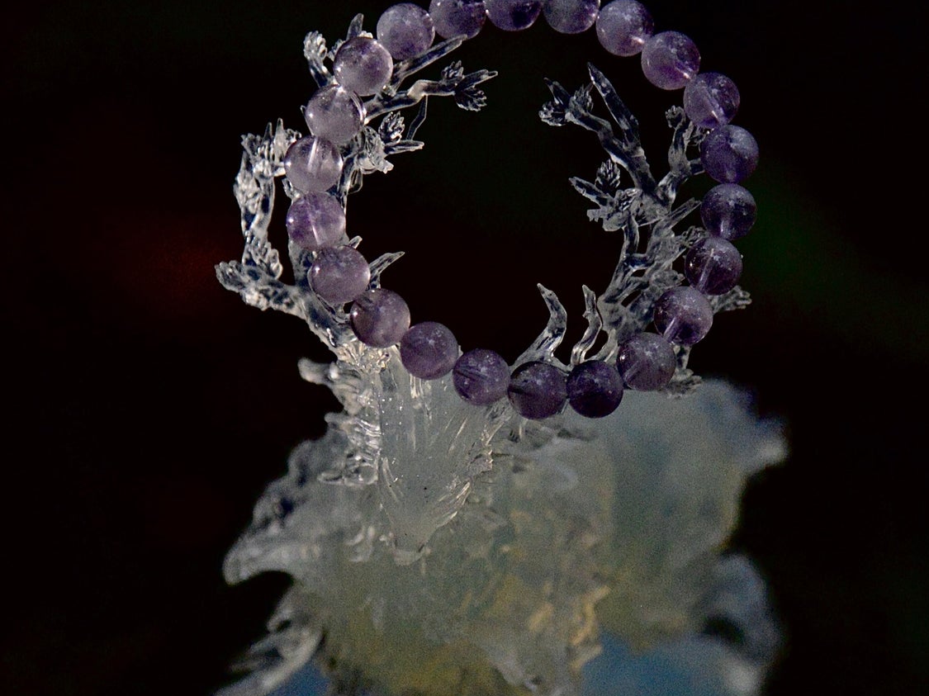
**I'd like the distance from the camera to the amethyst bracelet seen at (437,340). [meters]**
0.291

